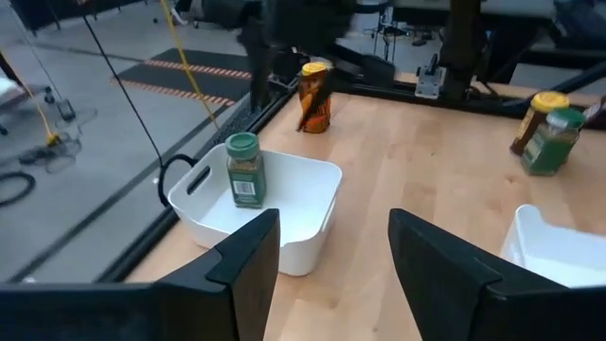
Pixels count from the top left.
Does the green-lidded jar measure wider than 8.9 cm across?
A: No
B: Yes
A
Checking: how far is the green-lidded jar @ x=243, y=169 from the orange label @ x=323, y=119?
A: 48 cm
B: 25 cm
B
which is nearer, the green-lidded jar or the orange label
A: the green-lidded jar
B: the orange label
A
